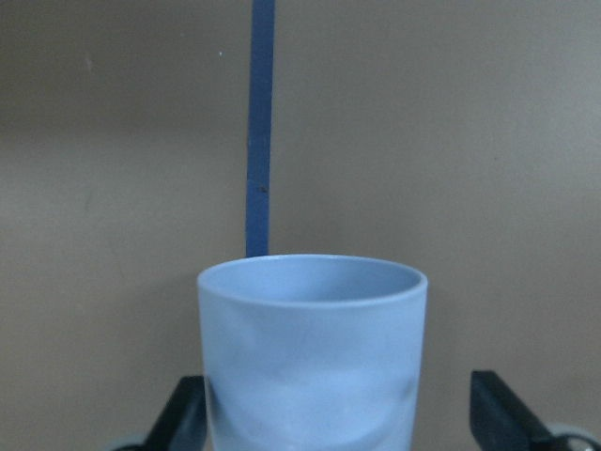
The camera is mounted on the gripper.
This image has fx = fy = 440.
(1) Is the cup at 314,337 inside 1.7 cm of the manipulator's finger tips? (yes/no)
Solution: No.
